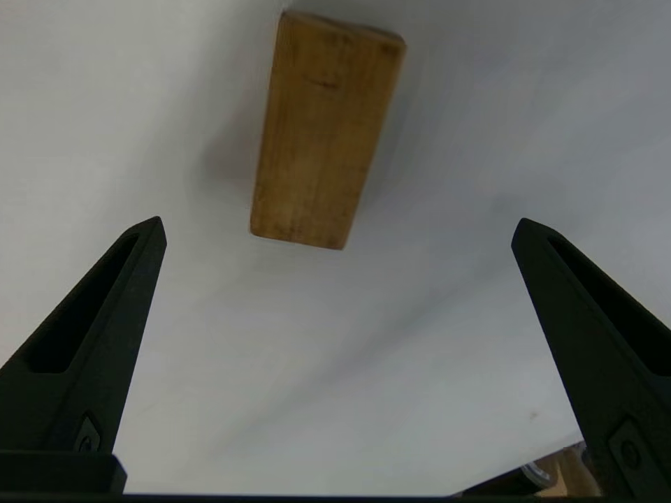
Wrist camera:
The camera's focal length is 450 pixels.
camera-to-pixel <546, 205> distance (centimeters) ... 22
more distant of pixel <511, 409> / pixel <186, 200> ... pixel <511, 409>
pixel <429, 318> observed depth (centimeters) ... 25
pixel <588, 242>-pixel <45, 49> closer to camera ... pixel <45, 49>
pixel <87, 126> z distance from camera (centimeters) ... 18
